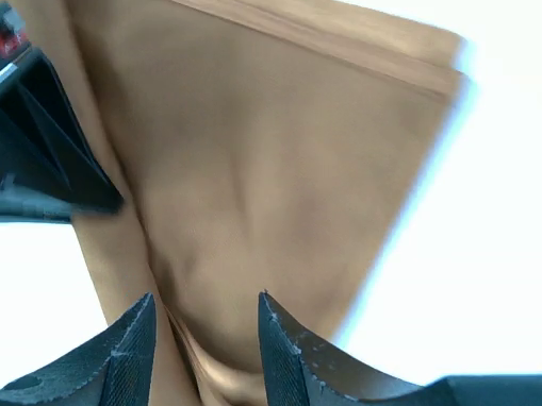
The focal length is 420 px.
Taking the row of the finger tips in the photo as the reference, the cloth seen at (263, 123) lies above it.
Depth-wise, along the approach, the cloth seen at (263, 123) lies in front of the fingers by 83 mm.
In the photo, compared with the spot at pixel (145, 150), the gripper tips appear lower.
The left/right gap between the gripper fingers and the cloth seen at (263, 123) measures 26 mm to the right.
